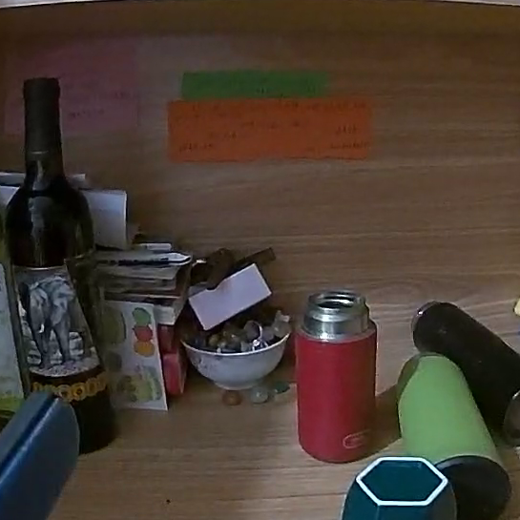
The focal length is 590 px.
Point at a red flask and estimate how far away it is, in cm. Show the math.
Position in the image: (337, 387)
Edge pixels: (296, 376), (376, 376)
Span in pixels = 376 − 296 = 80 px
Actual span ≈ 6.0 cm
Distance from the camera = focal length × actual span / span in pixels = 590 × 6.0 / 80 = 44.2 cm
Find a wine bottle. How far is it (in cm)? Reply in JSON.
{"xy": [55, 271], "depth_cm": 39.4}
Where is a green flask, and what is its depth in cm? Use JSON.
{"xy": [440, 426], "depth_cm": 37.8}
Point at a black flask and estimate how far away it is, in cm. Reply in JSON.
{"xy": [488, 371], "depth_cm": 47.4}
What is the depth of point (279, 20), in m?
0.476
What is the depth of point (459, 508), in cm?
33.7
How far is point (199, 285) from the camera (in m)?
0.540
